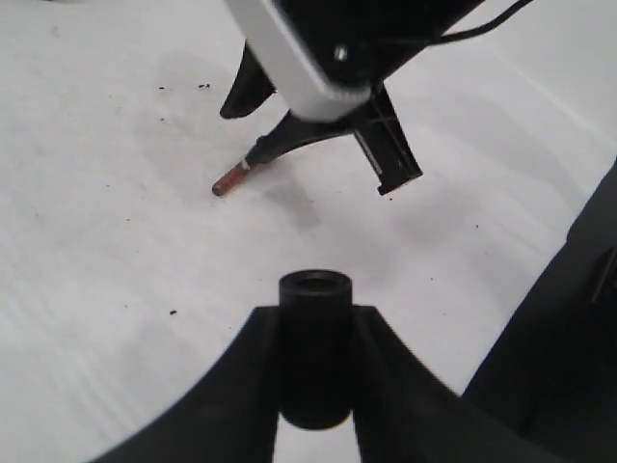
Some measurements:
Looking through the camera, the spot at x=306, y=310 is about 0.103 m away.
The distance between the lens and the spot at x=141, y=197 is 0.289 m.
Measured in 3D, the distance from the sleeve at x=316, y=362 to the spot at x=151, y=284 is 0.171 m.
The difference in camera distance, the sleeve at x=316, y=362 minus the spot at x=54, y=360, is -0.105 m.
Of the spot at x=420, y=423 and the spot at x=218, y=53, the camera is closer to the spot at x=420, y=423.
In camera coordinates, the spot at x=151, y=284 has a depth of 0.253 m.
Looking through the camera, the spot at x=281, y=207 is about 0.333 m away.
